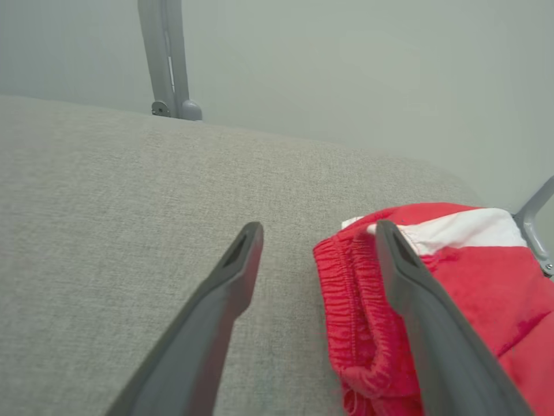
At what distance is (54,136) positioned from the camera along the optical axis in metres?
0.289

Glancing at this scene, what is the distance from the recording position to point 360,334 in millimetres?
135

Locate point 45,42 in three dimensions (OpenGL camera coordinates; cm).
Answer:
(-44.6, 31.9, -57.1)

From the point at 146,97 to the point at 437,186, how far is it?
1.982ft

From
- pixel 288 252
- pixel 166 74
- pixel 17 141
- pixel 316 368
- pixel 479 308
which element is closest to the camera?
pixel 479 308

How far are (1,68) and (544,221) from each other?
1440 mm

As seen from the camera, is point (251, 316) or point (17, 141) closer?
point (251, 316)

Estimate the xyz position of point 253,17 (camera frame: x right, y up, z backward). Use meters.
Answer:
(-0.042, 0.350, -0.519)

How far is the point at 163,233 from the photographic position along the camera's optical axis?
216 mm

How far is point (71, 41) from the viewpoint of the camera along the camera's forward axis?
0.567 metres

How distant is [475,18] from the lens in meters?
0.472

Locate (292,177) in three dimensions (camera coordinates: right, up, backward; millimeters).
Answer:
(17, 32, -290)

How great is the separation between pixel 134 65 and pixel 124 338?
0.591 metres

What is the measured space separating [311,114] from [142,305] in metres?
0.554

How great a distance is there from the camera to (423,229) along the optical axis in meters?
0.151

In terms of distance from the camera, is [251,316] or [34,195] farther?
[34,195]

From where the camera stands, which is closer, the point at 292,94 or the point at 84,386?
the point at 84,386

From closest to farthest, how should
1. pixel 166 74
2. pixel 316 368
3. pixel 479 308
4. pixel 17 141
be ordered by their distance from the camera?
1. pixel 479 308
2. pixel 316 368
3. pixel 17 141
4. pixel 166 74

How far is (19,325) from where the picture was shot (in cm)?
16.2

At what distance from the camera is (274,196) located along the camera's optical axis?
0.859 feet

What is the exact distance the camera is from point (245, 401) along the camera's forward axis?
149 mm

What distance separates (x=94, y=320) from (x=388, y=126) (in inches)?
25.28

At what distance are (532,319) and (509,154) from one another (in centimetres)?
69.9
